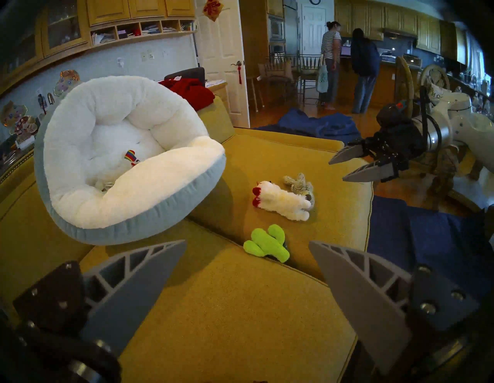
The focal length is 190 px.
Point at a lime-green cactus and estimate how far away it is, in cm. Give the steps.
Position in the image: (265, 244)
Edge pixels: (265, 255), (273, 224)
Apparent span = sqrt((273 - 265)^2 + (255 - 224)^2) = 32 px
Real span ≈ 7.9 cm
Depth = focal length * real span / apparent span = 190 * 7.9 / 32 = 46.9 cm
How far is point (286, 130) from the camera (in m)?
2.51
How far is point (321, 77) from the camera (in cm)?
275.7
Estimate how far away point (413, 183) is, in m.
1.56
